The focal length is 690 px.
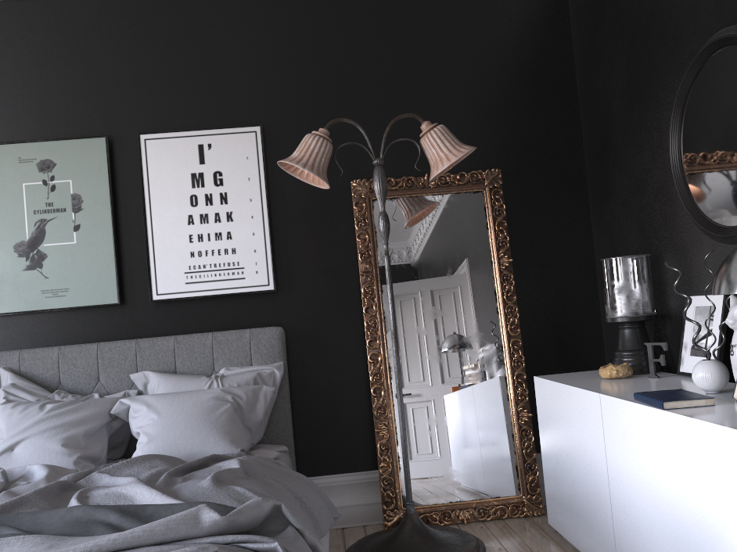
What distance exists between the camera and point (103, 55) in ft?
14.6

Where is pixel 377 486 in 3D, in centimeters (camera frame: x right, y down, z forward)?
(6, 134, 438)

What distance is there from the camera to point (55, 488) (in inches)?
110

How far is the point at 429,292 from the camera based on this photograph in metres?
4.42

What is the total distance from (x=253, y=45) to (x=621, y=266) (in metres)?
2.66

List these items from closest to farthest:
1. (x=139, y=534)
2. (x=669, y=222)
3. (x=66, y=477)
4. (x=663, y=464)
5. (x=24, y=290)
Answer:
1. (x=139, y=534)
2. (x=663, y=464)
3. (x=66, y=477)
4. (x=669, y=222)
5. (x=24, y=290)

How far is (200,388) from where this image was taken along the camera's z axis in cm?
399

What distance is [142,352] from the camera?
13.7ft

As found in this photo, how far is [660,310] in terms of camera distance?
3.79m

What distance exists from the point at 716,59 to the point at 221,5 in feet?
9.76

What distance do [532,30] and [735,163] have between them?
2.09m

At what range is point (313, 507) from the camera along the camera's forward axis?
3169 millimetres

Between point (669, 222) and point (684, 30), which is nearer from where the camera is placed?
point (684, 30)

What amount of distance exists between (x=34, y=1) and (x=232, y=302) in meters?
2.30

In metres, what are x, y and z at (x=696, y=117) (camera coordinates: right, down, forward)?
(1.52, -0.73, 3.25)

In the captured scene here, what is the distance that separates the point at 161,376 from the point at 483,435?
6.51ft

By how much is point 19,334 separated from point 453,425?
276cm

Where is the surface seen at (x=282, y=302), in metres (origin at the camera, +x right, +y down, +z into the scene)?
(-0.55, 0.17, 4.43)

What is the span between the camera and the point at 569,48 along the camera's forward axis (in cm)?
468

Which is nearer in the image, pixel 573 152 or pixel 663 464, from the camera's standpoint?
pixel 663 464

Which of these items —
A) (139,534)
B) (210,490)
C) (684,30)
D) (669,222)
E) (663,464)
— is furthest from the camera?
(669,222)

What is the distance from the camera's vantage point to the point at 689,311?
3426 mm
